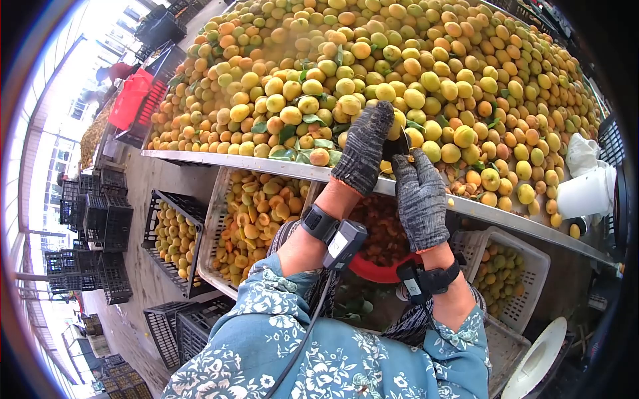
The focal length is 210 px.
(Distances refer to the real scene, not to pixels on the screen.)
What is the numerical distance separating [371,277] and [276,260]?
0.297 metres

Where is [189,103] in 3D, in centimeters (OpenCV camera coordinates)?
(-41.2, -34.9, 49.3)

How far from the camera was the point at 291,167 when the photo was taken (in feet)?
1.232

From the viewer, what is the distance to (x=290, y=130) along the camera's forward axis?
1.338ft

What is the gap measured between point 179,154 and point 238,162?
24.5 centimetres

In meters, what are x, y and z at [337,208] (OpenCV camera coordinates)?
(0.025, -0.005, 0.265)

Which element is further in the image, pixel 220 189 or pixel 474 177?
pixel 220 189

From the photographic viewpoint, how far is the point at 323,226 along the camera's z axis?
0.270 metres

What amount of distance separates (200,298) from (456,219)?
1319 mm

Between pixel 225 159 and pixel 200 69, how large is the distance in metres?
0.381

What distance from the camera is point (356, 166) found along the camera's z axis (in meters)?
0.236

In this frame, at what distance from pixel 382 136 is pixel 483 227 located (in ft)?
2.218

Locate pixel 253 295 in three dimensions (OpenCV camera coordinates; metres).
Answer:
(-0.089, 0.115, 0.256)

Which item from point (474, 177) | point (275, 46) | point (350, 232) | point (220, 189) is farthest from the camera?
point (220, 189)

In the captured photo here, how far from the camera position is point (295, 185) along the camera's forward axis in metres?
0.640

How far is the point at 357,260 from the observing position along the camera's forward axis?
54.6 centimetres

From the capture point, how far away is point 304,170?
1.212 feet

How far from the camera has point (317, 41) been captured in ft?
1.299

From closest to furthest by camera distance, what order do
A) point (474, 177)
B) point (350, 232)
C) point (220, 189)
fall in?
point (350, 232) < point (474, 177) < point (220, 189)

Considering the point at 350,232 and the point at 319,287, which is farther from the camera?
the point at 319,287

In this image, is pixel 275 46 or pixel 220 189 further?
pixel 220 189

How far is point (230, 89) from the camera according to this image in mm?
451

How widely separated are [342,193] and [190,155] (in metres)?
0.448
